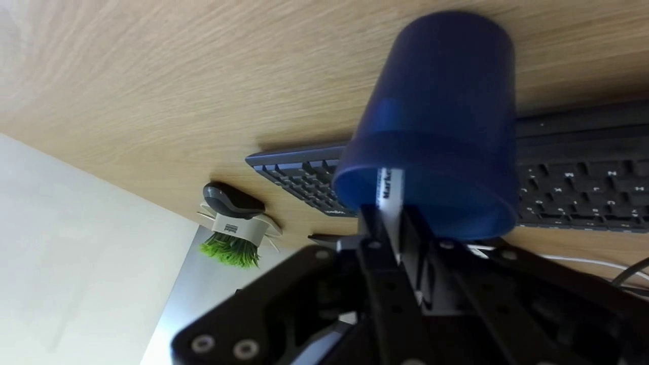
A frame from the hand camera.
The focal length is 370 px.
If I poke the black keyboard at (582, 163) on its right side, will it slide toward the centre of the photo? Format: JSON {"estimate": "yes"}
If the white marker at (395, 207) were put where the black mouse at (228, 201) is and the black mouse at (228, 201) where the white marker at (395, 207) is, would the black mouse at (228, 201) be moving away from the camera? Format: JSON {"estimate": "no"}
In standard image pixel coordinates, would the check x(the black mouse at (228, 201)) > x(the white marker at (395, 207)) pass? Format: JSON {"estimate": "no"}
If the black mouse at (228, 201) stays put and the white marker at (395, 207) is nudged so they touch, which way is the white marker at (395, 207) nudged, left or right, as the camera sees it? Format: JSON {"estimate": "left"}
If depth is the z coordinate along the optical axis, pointing away from the lens, is the depth of the black mouse at (228, 201) higher than that of the white marker at (395, 207)? Format: JSON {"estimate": "yes"}
